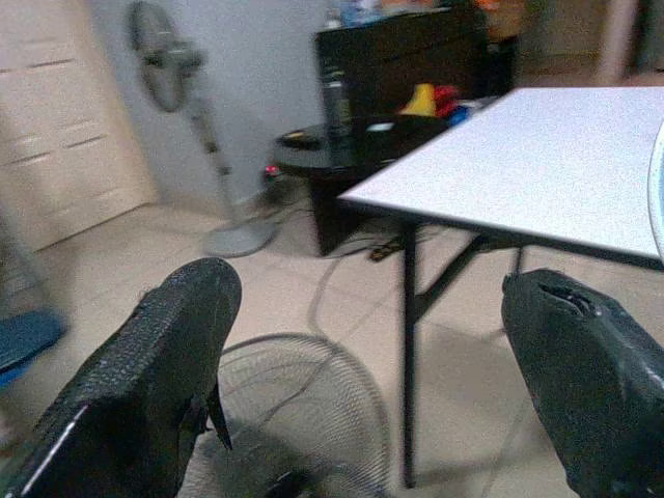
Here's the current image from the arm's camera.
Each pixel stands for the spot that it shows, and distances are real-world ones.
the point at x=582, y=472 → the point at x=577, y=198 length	48.4 centimeters.
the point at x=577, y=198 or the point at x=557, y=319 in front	The point at x=557, y=319.
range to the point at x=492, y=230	45.0 centimeters.
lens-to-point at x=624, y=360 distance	6.4 centimeters.
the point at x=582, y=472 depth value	6.9 centimeters.
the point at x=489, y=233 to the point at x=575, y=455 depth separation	37.9 centimeters.
